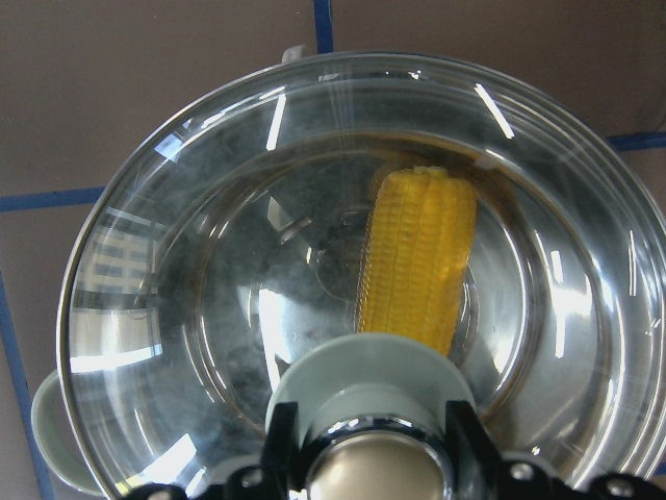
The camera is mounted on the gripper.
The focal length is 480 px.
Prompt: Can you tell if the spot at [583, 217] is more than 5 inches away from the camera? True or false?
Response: true

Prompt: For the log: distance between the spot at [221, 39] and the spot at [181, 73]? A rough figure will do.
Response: 3 centimeters

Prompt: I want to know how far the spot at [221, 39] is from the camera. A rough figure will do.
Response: 29 centimeters

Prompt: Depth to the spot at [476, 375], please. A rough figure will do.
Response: 29 centimeters

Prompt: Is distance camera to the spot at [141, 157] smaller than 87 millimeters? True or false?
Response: false

